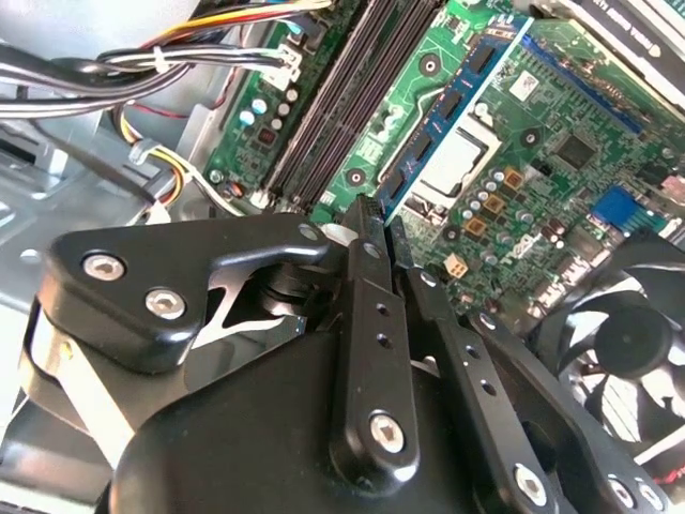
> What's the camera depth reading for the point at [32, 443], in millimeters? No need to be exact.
181
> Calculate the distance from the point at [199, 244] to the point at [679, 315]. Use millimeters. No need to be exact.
211
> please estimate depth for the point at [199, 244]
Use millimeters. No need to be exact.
90
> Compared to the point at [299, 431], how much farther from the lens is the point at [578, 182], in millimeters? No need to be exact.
198
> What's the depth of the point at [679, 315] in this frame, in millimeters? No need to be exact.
190
